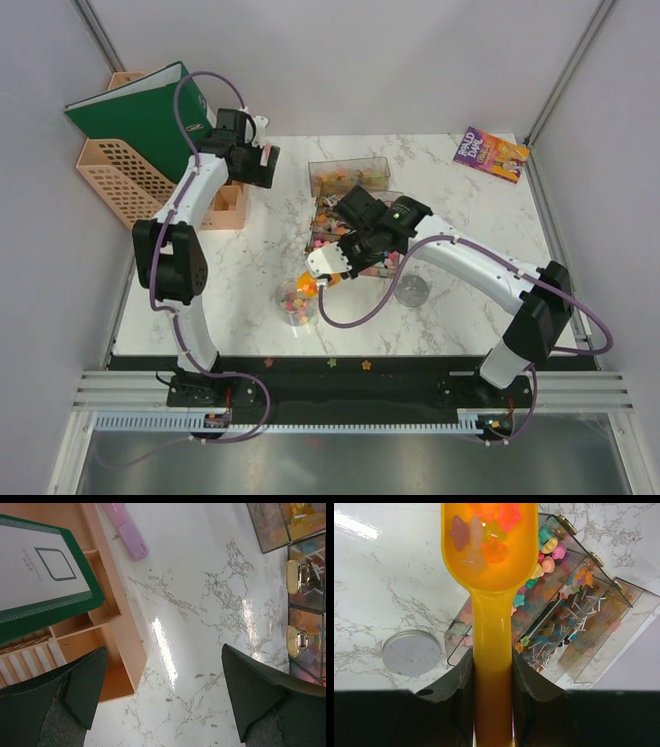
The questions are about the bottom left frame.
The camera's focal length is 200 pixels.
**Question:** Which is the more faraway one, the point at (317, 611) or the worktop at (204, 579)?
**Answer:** worktop at (204, 579)

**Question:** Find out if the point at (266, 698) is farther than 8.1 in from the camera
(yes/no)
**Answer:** No

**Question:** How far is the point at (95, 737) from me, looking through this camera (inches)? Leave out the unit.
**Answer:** 13.4

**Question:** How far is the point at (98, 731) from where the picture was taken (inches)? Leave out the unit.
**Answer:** 13.2

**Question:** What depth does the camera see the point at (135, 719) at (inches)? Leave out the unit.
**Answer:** 12.8

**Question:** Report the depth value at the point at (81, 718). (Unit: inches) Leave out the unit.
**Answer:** 4.1

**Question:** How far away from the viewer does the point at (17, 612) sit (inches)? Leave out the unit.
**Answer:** 4.0

